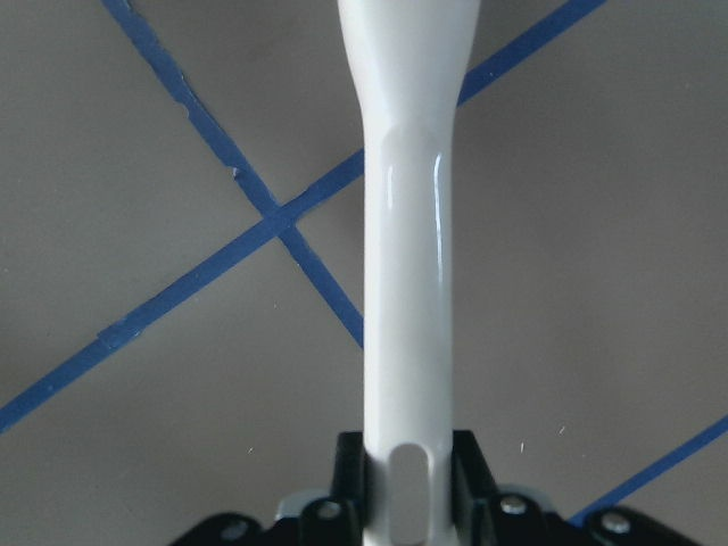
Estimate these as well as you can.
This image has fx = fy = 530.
Is point 581,416 nearer the camera than point 398,170, or is it the reverse?
Answer: point 398,170
How far back from the lens is point 628,366?
Answer: 29.1cm
In this picture, how far from the camera is point 424,71?
Answer: 13.9cm
